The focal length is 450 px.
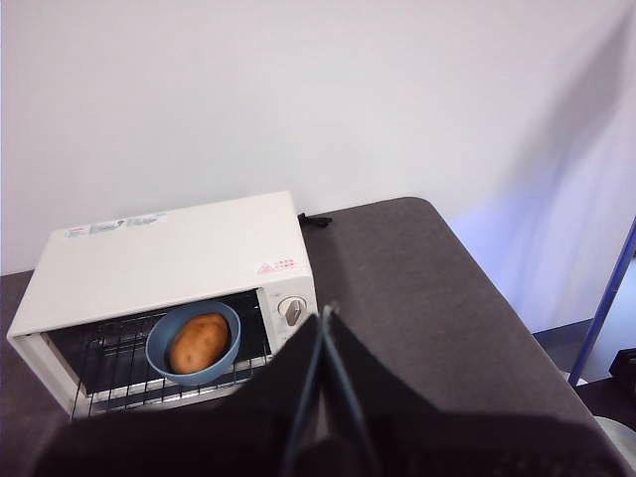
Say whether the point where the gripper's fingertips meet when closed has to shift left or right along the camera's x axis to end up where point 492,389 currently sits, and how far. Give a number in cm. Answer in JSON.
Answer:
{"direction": "right", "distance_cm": 23.9}

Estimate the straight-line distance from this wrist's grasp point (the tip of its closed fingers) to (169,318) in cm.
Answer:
51.3

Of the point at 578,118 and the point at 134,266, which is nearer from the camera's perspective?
the point at 134,266

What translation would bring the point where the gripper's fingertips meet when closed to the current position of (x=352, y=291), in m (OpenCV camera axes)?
(0.048, 0.074, 0.679)

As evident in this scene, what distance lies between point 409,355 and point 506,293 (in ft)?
2.70

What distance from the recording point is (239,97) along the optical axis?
80.7cm

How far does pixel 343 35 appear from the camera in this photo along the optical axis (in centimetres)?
78.2

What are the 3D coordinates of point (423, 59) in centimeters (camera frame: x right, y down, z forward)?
(18.4, -33.4, 84.4)

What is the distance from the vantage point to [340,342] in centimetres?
10.9

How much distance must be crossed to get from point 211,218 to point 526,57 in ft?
2.28

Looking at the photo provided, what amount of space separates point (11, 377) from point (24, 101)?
440 mm

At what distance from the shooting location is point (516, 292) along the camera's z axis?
4.617ft

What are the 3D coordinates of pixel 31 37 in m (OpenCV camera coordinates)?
(-0.444, -0.302, 0.674)

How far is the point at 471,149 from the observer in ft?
3.31

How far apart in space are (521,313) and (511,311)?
818 millimetres

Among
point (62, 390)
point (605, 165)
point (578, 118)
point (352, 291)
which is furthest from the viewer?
point (605, 165)

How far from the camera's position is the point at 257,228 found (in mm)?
636

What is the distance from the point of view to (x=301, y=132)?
87.8 cm

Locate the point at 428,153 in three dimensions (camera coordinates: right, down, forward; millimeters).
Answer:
(226, -184, 984)

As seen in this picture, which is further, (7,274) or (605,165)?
(605,165)

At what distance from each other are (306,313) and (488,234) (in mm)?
774

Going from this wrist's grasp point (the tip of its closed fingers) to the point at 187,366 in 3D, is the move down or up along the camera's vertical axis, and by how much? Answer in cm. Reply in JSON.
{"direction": "down", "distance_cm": 13.4}

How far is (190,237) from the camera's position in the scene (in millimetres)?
630

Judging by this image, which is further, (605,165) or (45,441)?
(605,165)

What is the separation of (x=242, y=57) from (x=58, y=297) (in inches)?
18.70

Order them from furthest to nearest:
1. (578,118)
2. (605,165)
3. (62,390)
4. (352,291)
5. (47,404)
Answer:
(605,165) → (578,118) → (352,291) → (47,404) → (62,390)

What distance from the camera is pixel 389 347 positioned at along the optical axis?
0.71 m
